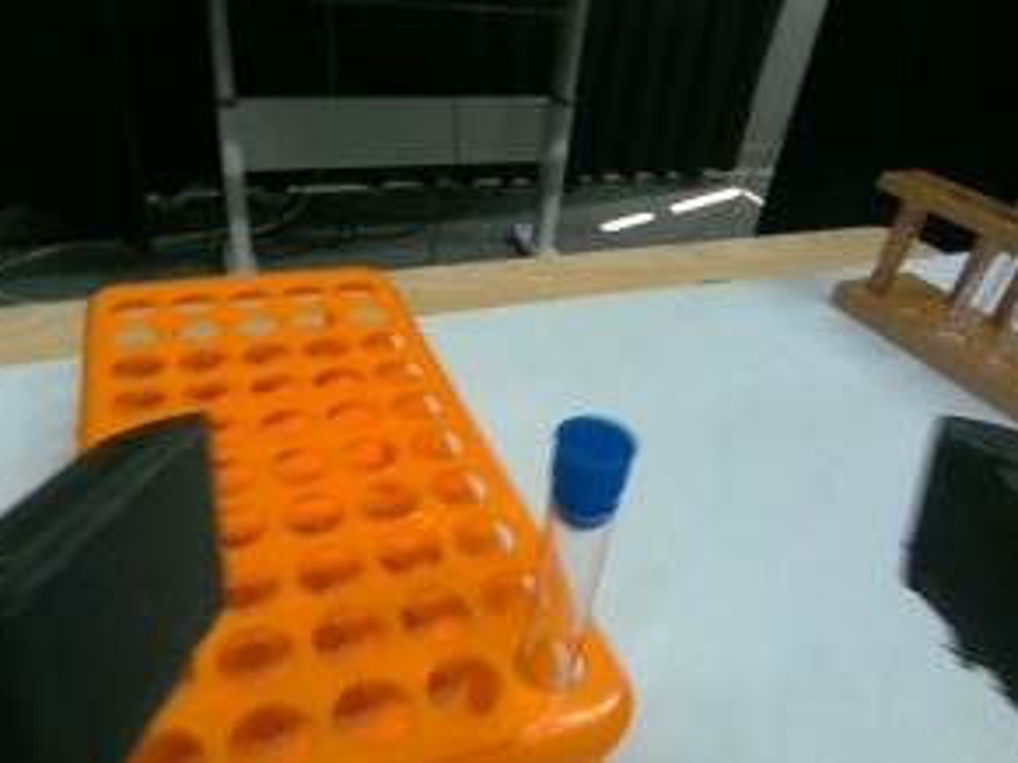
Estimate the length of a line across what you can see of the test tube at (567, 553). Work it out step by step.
Actual size ≈ 1.4 cm
Endpoints: (539, 548), (604, 560)
Size in the image = √((604 - 539)² + (560 - 548)²) = 66 px
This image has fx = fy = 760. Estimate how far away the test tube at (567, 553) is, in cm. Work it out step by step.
Distance = focal length · actual size / size in the image = 760 · 1.4 / 66 = 16.1 cm
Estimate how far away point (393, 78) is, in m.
1.933
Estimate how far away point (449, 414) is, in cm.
26.8
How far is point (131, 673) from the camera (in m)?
0.070
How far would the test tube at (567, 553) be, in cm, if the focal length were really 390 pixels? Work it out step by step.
Distance = focal length · actual size / size in the image = 390 · 1.4 / 66 = 8.3 cm
